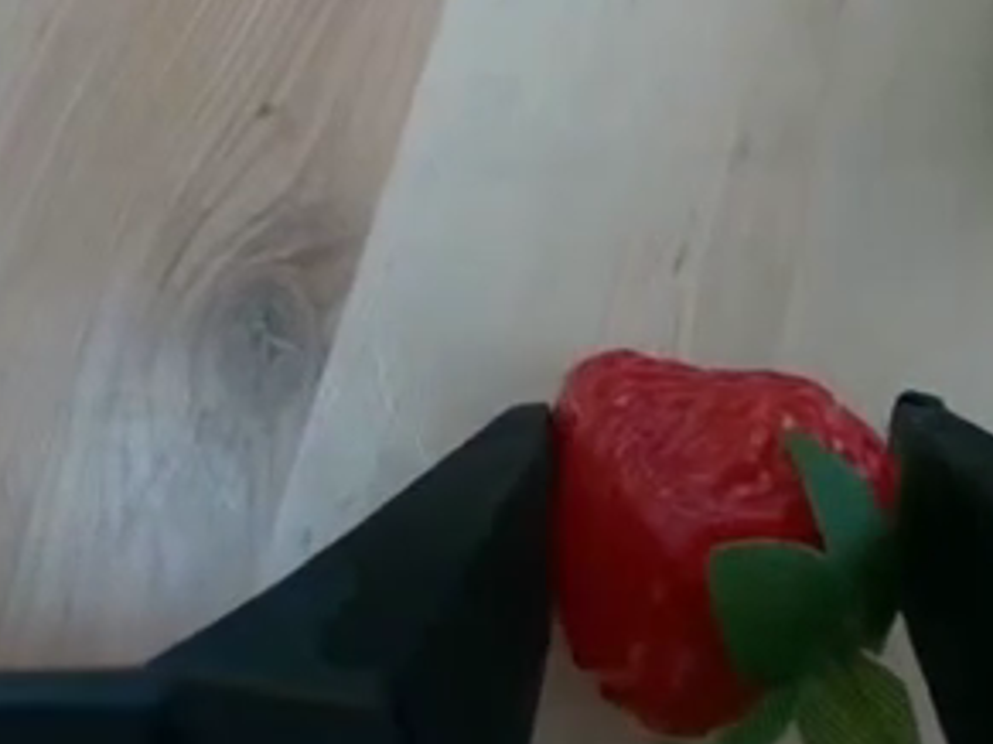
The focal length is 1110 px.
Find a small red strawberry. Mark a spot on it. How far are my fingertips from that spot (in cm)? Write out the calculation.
Where the fingertips would meet: at (714, 454), depth ~ 11.0 cm
Small red strawberry: at (725, 476), depth ~ 9.4 cm
Forward = object depth - fingertip depth = 9.4 - 11.0 = -1.6 cm
Right of the fingertips ~ 0.0 cm
Down from the fingertips ~ -0.1 cm
Distance = sqrt(forward**2 + right**2 + down**2) = sqrt((-1.6)**2 + 0.0**2 + (-0.1)**2) = 1.6 cm
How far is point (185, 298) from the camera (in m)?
0.111
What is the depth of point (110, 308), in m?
0.110
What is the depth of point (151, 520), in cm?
10.5
